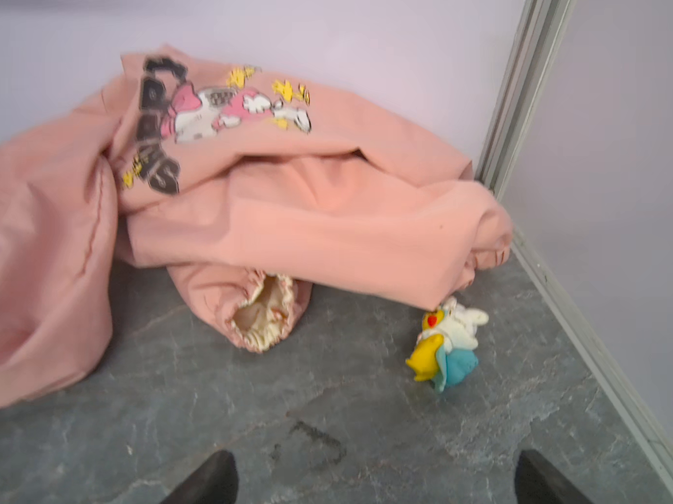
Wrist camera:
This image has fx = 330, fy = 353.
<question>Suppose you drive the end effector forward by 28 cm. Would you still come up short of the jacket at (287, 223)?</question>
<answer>no</answer>
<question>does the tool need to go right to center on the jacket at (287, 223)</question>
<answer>no</answer>
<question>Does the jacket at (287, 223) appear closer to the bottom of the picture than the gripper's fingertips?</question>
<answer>no</answer>
